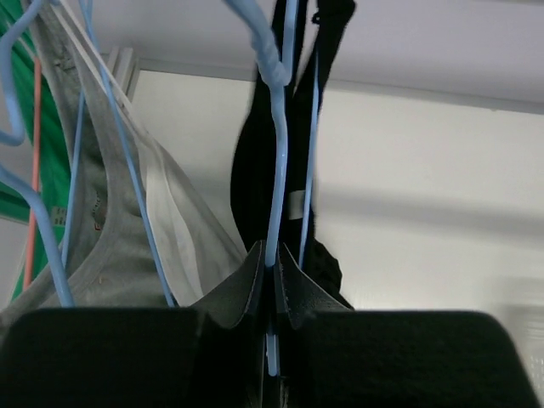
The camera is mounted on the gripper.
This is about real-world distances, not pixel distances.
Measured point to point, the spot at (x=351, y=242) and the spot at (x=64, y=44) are forty-two centimetres apart.
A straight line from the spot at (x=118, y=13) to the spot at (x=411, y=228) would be fifty-seven centimetres long.
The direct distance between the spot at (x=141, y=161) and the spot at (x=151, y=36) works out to thirty-nine centimetres.
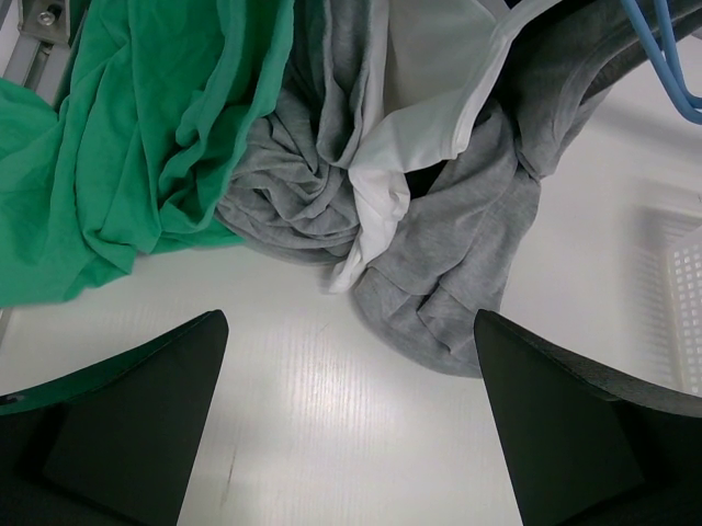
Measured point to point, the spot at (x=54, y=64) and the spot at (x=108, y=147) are nine centimetres apart.
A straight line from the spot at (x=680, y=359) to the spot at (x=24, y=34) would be seventy-one centimetres long.
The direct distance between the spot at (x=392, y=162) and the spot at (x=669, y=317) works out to forty-three centimetres.
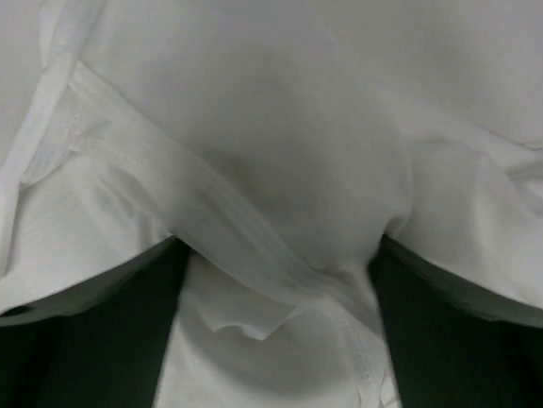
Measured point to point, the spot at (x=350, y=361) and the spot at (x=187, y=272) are eight centimetres apart.
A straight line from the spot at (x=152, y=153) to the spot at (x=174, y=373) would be ten centimetres long.
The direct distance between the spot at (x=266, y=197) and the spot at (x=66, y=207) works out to eight centimetres.
